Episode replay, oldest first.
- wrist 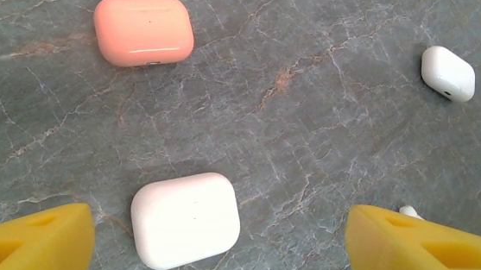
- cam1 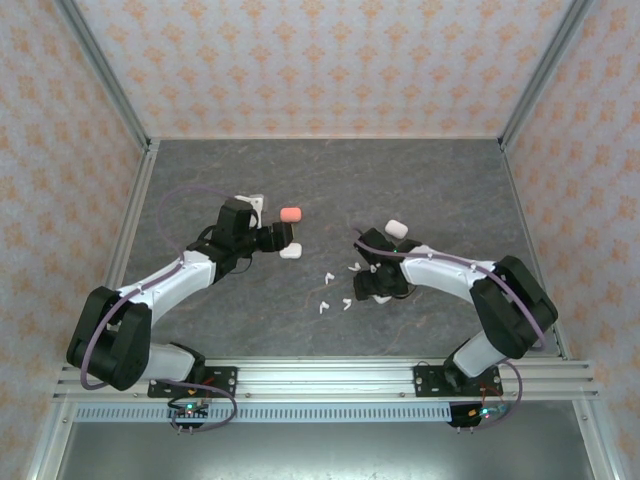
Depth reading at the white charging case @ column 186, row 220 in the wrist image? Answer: 17.8 cm
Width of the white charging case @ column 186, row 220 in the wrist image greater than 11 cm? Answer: nope
